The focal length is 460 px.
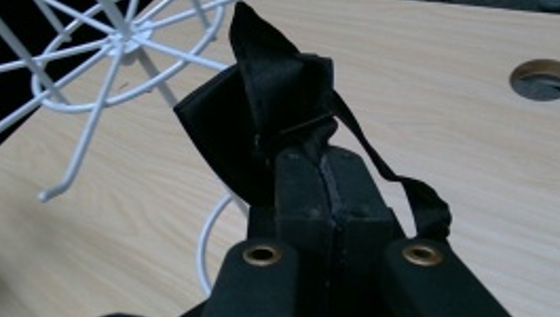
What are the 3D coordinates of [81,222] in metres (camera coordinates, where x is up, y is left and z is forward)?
(-0.064, 0.196, 0.451)

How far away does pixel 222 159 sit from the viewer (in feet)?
0.43

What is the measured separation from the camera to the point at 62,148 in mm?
537

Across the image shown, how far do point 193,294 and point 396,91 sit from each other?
0.25 m

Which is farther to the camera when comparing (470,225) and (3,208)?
(3,208)

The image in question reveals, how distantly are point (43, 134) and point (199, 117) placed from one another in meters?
0.53

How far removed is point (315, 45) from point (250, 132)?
38.9 cm

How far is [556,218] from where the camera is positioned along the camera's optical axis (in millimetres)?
305

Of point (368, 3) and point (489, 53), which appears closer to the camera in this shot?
point (489, 53)

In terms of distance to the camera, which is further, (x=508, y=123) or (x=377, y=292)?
(x=508, y=123)

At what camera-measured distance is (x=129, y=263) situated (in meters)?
0.40

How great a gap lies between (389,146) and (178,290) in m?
0.21

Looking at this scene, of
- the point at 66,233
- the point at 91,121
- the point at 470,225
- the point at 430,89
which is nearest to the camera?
the point at 91,121

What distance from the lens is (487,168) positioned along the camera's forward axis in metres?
0.34

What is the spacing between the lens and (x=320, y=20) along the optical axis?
0.53 meters

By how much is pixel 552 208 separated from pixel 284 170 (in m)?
0.28

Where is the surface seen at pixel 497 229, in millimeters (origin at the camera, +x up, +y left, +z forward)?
(-48, -148, 313)

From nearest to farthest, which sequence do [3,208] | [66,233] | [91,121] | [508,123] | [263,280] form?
[263,280], [91,121], [508,123], [66,233], [3,208]

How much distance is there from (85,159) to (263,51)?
453 millimetres

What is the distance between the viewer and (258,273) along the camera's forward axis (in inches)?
2.63

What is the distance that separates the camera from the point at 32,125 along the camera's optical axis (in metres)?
0.59

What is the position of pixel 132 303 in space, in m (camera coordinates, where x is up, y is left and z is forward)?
(-0.118, 0.121, 0.374)

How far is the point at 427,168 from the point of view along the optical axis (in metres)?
0.36
